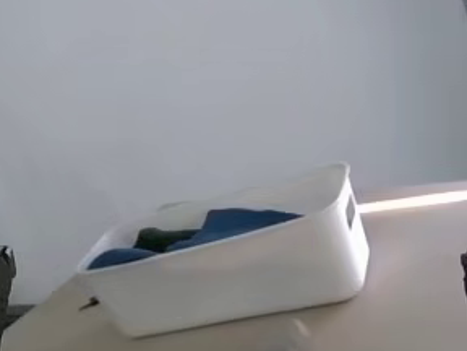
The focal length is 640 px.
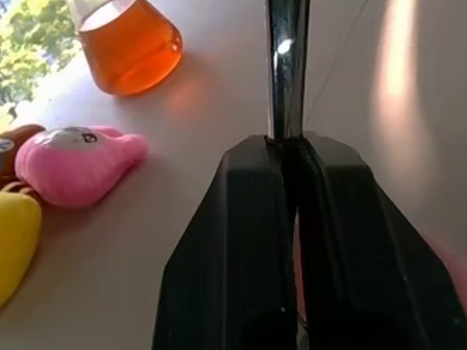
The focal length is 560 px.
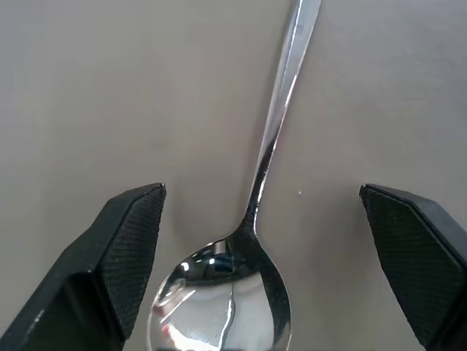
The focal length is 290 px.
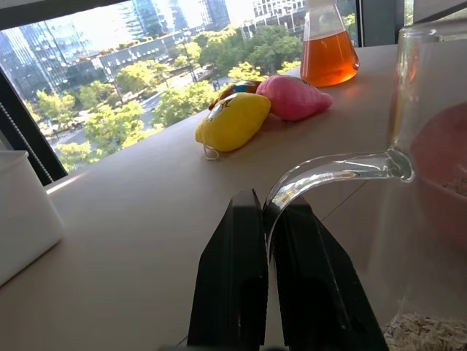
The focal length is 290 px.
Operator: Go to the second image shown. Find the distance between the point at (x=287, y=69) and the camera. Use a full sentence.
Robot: The point at (x=287, y=69) lies at roughly 9.4 cm from the camera.
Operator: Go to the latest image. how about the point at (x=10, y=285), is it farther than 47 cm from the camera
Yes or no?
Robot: no
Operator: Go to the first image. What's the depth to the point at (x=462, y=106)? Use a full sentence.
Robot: The z-distance from the camera to the point at (x=462, y=106) is 86.3 cm.
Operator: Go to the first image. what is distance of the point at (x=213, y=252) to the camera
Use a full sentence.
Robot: Looking through the camera, the point at (x=213, y=252) is about 54.2 cm away.
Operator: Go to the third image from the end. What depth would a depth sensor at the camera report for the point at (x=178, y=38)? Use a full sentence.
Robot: Seen from the camera, the point at (x=178, y=38) lies at a depth of 52.6 cm.
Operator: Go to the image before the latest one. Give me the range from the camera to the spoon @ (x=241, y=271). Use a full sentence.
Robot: The spoon @ (x=241, y=271) is at a depth of 9.3 cm.
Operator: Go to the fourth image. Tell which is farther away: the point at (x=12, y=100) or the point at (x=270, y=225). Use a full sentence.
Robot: Given the point at (x=12, y=100) and the point at (x=270, y=225), the farther one from the lens is the point at (x=12, y=100).
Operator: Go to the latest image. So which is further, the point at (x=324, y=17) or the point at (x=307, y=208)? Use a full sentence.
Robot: Comparing the point at (x=324, y=17) with the point at (x=307, y=208), the object at greater depth is the point at (x=324, y=17).
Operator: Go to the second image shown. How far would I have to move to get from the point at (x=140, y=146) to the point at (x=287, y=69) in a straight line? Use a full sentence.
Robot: The distance of the point at (x=140, y=146) from the point at (x=287, y=69) is about 34.5 cm.
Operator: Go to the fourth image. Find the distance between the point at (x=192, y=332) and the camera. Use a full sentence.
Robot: Seen from the camera, the point at (x=192, y=332) lies at a depth of 5.6 cm.
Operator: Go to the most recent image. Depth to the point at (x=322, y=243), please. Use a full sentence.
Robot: Looking through the camera, the point at (x=322, y=243) is about 6.9 cm away.
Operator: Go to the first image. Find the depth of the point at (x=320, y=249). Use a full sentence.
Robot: The range from the camera to the point at (x=320, y=249) is 52.2 cm.
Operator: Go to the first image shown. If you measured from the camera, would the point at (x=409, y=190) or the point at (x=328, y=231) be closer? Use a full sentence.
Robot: Looking at the point at (x=409, y=190) and the point at (x=328, y=231), what sits nearer the lens is the point at (x=328, y=231).
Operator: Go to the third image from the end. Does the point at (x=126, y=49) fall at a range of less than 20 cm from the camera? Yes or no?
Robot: no
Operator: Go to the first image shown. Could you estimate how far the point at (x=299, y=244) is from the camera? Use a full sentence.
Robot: The estimated depth of the point at (x=299, y=244) from the camera is 52.2 cm.
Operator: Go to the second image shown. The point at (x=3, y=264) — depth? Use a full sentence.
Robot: The estimated depth of the point at (x=3, y=264) from the camera is 39.4 cm.
